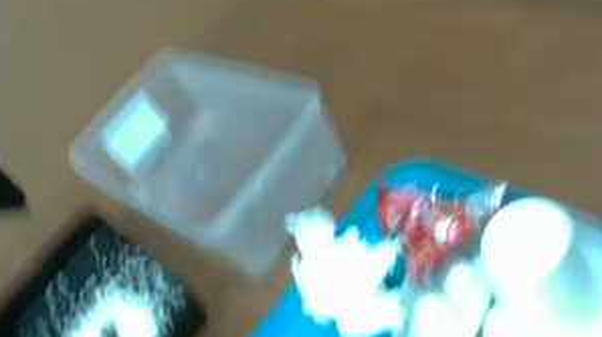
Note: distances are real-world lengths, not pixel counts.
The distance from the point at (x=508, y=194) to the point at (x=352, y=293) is 15.7 centimetres.
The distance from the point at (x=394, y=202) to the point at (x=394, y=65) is 24.1 centimetres.
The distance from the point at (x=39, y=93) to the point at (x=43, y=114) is 3.0 centimetres.
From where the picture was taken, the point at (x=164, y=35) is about 98.1 centimetres away.
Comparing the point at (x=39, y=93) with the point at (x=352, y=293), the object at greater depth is the point at (x=39, y=93).
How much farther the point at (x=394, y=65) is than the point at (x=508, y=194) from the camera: 21.9 centimetres.
